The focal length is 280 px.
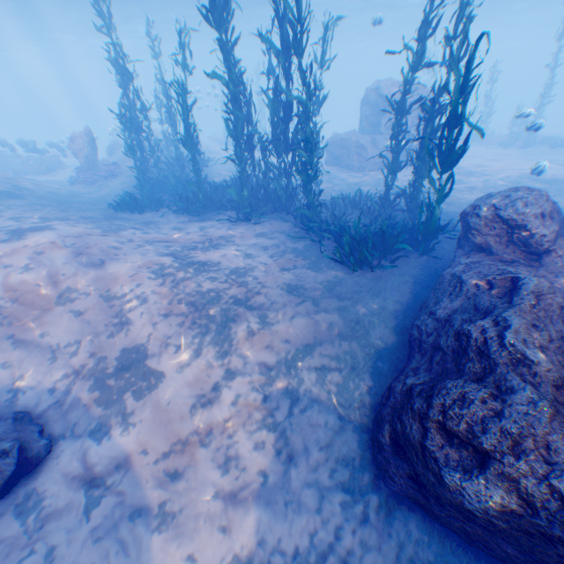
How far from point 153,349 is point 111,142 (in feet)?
115

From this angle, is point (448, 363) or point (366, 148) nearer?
point (448, 363)

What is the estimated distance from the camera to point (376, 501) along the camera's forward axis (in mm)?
4004

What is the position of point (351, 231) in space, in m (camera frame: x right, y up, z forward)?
(2.05, 1.50, 8.38)

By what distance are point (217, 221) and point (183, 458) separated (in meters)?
7.26

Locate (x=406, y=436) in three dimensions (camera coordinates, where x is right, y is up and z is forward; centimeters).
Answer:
(165, -204, 372)

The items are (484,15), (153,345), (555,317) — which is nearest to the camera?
(555,317)

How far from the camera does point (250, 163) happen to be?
32.2 ft

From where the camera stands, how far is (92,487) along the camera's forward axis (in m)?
4.01

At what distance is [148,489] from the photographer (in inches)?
157

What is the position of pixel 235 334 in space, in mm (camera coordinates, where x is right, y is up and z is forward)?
(-903, -1023, 5504)

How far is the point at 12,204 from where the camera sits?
32.2 ft

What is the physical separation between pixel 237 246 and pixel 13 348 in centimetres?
535

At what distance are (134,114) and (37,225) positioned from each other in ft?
23.8

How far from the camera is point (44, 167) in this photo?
20.0m

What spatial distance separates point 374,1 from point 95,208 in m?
36.8

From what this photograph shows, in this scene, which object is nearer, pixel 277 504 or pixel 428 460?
pixel 428 460

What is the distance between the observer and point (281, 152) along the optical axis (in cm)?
946

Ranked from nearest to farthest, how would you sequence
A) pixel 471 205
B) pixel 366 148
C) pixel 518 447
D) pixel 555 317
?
pixel 518 447
pixel 555 317
pixel 471 205
pixel 366 148

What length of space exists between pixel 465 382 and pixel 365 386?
177 centimetres

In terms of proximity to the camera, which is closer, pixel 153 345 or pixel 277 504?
pixel 277 504

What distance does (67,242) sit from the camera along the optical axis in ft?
22.2

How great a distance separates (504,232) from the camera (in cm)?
561
